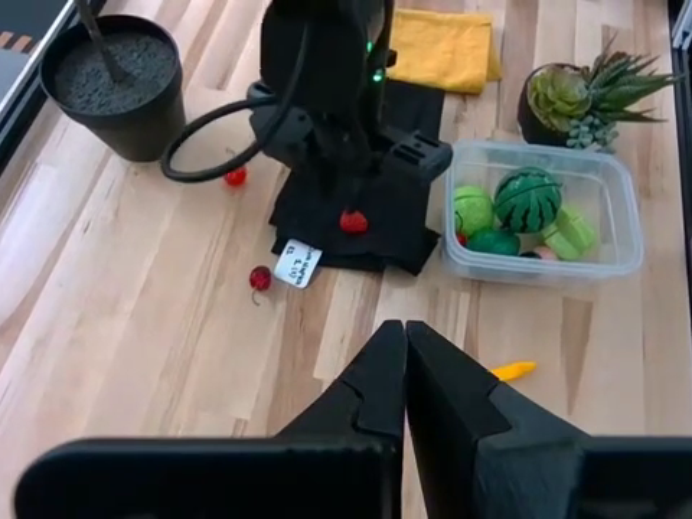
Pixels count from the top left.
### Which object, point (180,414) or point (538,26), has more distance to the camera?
point (538,26)

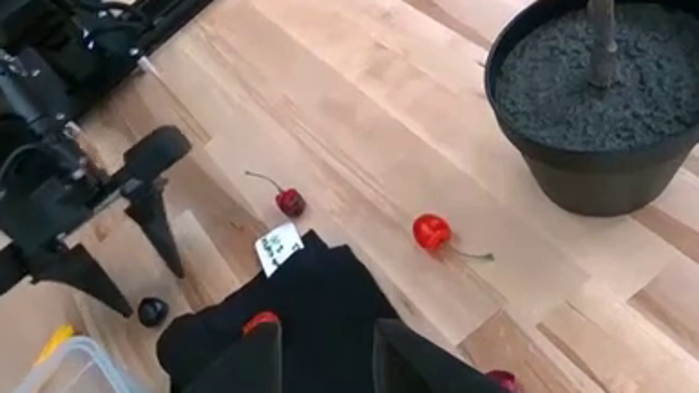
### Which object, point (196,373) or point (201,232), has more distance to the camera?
point (201,232)

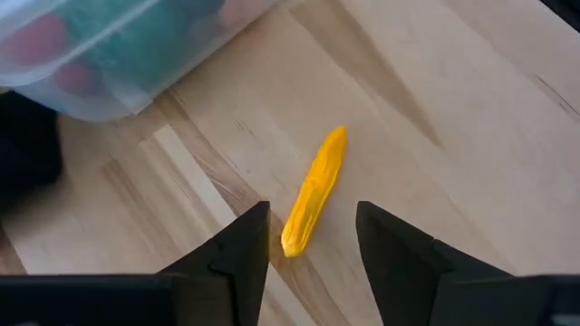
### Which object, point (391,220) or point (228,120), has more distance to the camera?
point (228,120)

